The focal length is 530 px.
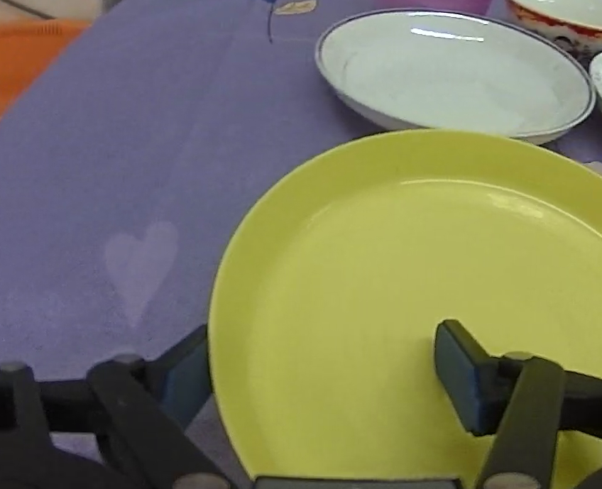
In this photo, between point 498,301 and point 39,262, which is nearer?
point 498,301

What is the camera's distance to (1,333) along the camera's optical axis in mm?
194

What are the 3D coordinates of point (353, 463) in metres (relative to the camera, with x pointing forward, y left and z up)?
(0.136, -0.013, -0.060)

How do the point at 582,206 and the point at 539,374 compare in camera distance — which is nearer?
the point at 539,374

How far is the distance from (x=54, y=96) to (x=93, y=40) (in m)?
0.092

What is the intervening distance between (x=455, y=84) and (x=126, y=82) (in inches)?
8.69

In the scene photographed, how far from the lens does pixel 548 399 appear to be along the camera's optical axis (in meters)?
0.084

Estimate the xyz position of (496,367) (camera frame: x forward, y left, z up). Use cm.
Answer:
(11.3, -4.4, -2.9)

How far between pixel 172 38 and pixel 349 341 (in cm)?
31.8

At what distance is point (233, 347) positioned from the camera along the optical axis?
0.479 feet

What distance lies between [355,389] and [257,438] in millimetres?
36

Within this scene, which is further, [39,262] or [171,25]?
[171,25]

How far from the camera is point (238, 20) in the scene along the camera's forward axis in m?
0.413

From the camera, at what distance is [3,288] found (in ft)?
0.692

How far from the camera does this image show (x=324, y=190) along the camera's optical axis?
0.622 feet

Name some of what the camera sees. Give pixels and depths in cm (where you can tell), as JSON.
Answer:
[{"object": "blue-rimmed white plate", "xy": [449, 75], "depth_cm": 33.0}, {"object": "yellow plate", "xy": [458, 286], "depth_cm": 17.9}, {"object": "red-patterned bowl", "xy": [561, 11]}]

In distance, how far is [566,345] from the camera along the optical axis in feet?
0.529

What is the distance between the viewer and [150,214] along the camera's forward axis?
245 mm
